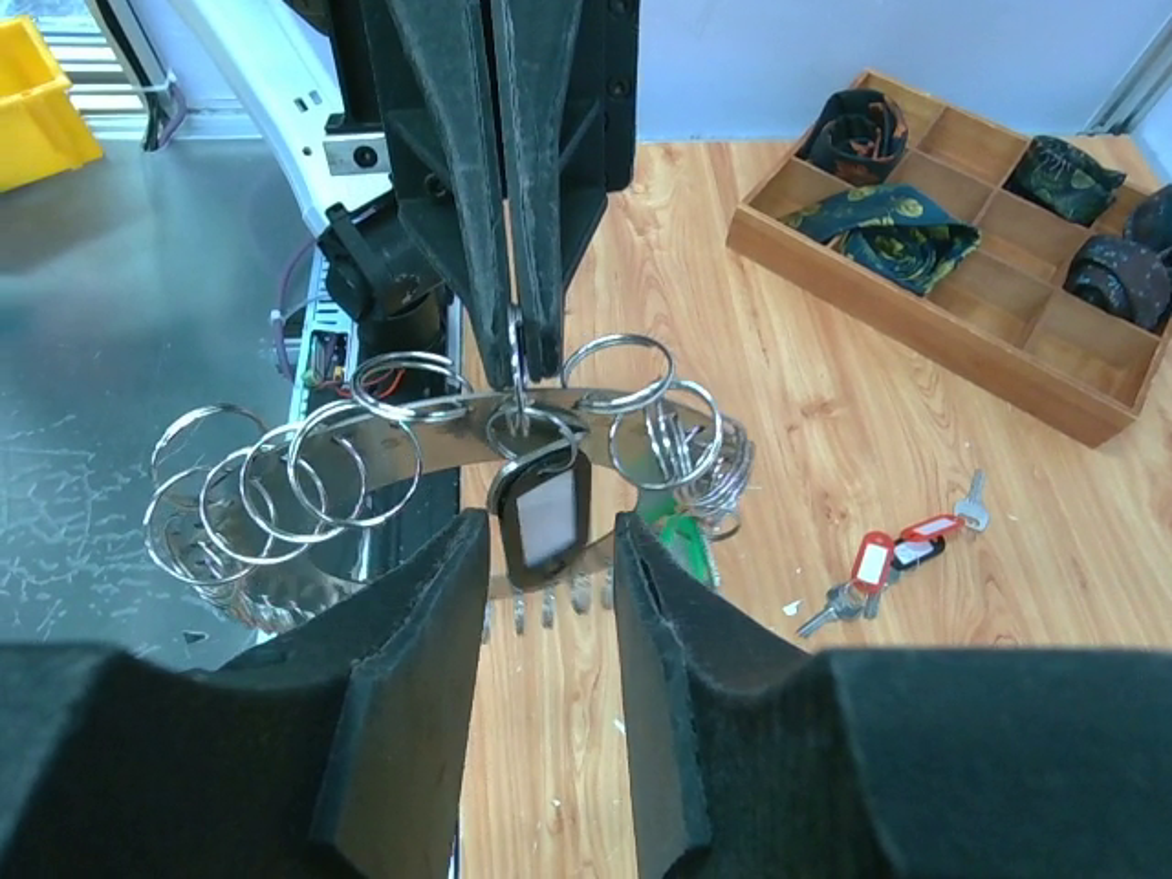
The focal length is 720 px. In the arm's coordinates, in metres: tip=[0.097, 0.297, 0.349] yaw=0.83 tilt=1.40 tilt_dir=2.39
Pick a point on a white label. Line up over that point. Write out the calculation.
White label: at (546, 513)
Spot straight below the gripper: (549, 528)
Error right in the picture ≈ -0.001 m
Error up in the picture ≈ 0.001 m
Picture right, in the arm's axes = (cos(yaw), sin(yaw)) = (cos(0.83), sin(0.83)) = (0.675, 0.738)
Picture up, in the arm's axes = (-sin(yaw), cos(yaw)) = (-0.738, 0.675)
Move = error right · picture right + error up · picture up = -0.001 · (0.675, 0.738) + 0.001 · (-0.738, 0.675) = (-0.001, 0.000) m
Goal = tip + move = (0.097, 0.297) + (-0.001, 0.000) = (0.096, 0.297) m
Distance to move = √((-0.001)² + 0.000²) = 0.001 m
Lined up already (within 0.02 m)? 0.001 < 0.02, so yes
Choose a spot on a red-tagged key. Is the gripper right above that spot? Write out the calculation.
Red-tagged key: at (876, 550)
Spot straight below the gripper: (549, 528)
Error right in the picture ≈ 0.240 m
Error up in the picture ≈ 0.127 m (measured parallel to the ground, though from here the point appears below the landing spot)
Picture right, in the arm's axes = (cos(yaw), sin(yaw)) = (cos(0.83), sin(0.83)) = (0.675, 0.738)
Picture up, in the arm's axes = (-sin(yaw), cos(yaw)) = (-0.738, 0.675)
Move = error right · picture right + error up · picture up = 0.240 · (0.675, 0.738) + 0.127 · (-0.738, 0.675) = (0.068, 0.263) m
Goal = tip + move = (0.097, 0.297) + (0.068, 0.263) = (0.165, 0.560) m
Distance to move = √(0.068² + 0.263²) = 0.272 m
Lined up (within 0.02 m)? 0.272 ≥ 0.02, so no
